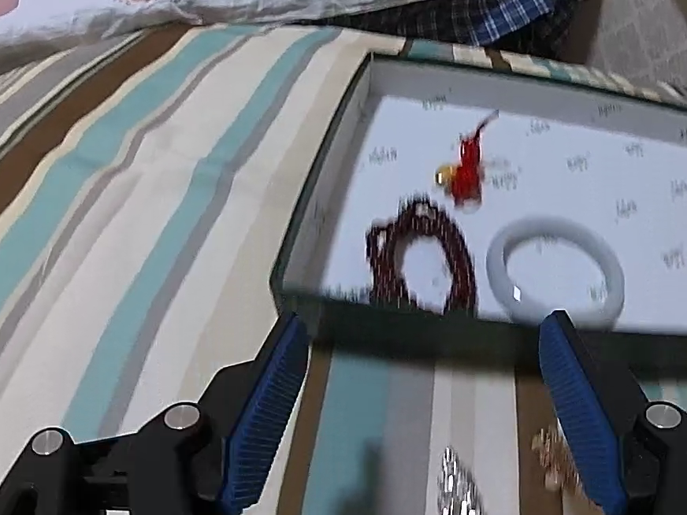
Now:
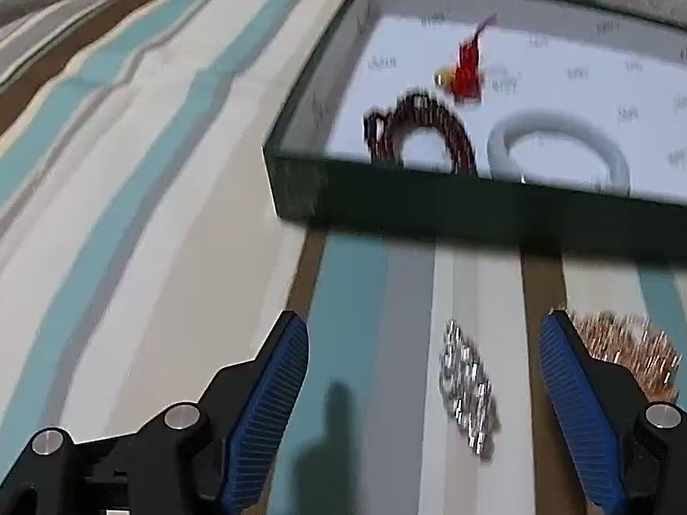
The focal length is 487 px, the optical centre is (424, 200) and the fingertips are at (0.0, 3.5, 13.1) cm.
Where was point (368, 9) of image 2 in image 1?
[369, 91]
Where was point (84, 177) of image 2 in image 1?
[89, 276]
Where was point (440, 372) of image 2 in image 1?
[438, 494]
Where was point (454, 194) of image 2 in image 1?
[453, 318]
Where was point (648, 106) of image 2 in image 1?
[646, 198]
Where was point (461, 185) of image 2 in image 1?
[460, 322]
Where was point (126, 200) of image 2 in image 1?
[132, 307]
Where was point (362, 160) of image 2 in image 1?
[364, 283]
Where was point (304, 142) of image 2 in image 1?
[306, 256]
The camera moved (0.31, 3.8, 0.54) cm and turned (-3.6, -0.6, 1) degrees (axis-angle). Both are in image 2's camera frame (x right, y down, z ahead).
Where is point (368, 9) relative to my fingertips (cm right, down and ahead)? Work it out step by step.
In image 1: (369, 91)
Lens distortion: too large to triangulate
Depth by eye: about 32.9 cm
Right of the camera: about -4.1 cm
Down from the camera: about -13.8 cm
Offset = (right, down, depth) - fingertips = (-4.1, -13.8, 32.9) - (0.0, 3.5, 13.1) = (-4.1, -17.3, 19.8) cm
Between the fingers? no
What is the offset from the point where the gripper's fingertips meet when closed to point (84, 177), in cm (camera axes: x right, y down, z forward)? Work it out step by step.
In image 1: (89, 276)
Lens distortion: too large to triangulate
Depth by eye: about 19.0 cm
Right of the camera: about -16.2 cm
Down from the camera: about -1.1 cm
Offset = (right, down, depth) - fingertips = (-16.2, -1.1, 19.0) - (0.0, 3.5, 13.1) = (-16.2, -4.6, 5.9) cm
Between the fingers? no
